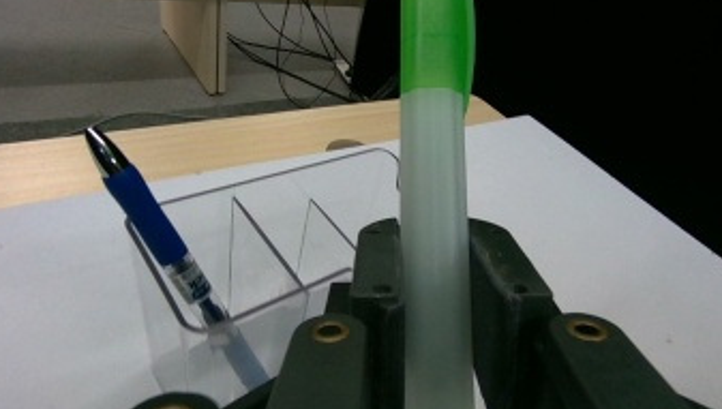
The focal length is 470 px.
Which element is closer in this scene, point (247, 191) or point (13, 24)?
point (247, 191)

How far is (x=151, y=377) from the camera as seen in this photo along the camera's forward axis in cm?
23.2

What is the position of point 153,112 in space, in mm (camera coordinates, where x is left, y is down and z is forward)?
(672, -298, 1569)

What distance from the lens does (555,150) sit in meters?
0.50

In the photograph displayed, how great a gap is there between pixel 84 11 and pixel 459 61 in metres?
2.34

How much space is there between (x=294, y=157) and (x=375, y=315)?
336 millimetres

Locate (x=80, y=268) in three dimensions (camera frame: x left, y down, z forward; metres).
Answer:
(0.159, 0.037, 0.273)

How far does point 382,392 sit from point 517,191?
1.262ft

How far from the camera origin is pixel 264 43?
6.905ft

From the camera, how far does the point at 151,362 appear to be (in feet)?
0.77

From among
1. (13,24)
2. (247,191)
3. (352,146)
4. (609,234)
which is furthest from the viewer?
(13,24)

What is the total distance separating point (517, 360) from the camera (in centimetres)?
7.2

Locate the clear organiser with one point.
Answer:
(262, 279)

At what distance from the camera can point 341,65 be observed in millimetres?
2078

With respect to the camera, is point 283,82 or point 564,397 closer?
point 564,397

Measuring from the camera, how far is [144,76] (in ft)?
5.68

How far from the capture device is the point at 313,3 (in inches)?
62.72

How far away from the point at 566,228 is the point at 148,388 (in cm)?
34.1

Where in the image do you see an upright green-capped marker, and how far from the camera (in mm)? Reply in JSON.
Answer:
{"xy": [435, 234], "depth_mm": 89}
